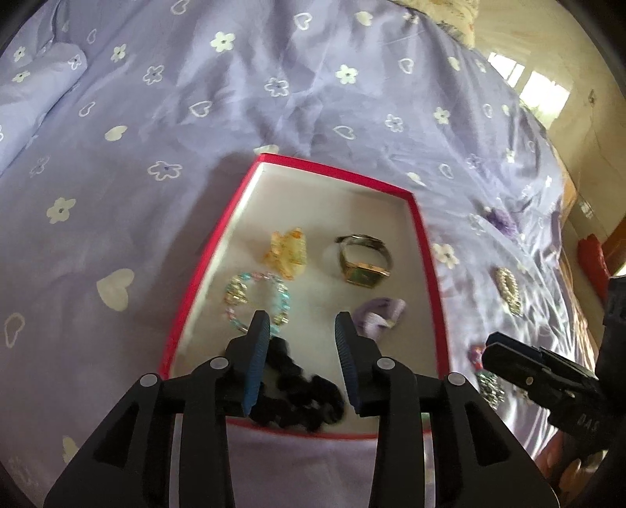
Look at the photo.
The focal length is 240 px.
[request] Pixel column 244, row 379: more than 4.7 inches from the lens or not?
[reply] No
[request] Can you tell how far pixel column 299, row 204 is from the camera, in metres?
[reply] 0.275 metres
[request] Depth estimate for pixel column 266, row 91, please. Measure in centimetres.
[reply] 34.5 centimetres
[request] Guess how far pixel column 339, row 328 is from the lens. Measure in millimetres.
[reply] 105 millimetres
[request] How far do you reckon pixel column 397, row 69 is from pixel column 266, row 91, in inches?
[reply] 11.2 inches
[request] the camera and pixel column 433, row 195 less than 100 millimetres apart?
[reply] No
